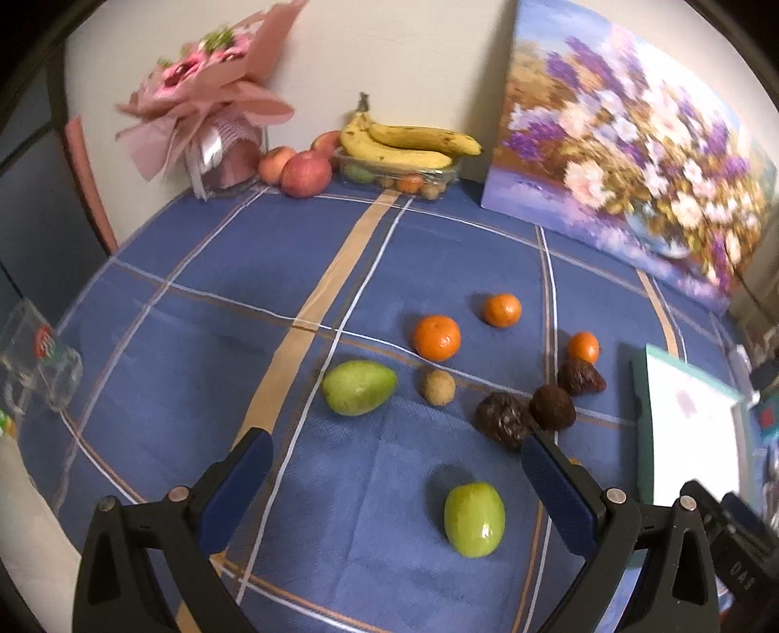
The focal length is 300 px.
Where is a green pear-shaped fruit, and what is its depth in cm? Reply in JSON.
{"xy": [355, 387], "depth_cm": 19.3}
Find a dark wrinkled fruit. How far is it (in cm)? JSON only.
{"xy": [550, 407], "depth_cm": 19.9}
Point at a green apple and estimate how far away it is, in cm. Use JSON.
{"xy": [474, 512], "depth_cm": 14.9}
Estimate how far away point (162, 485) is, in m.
0.159
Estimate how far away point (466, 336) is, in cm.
26.1
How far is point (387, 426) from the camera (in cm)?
20.9
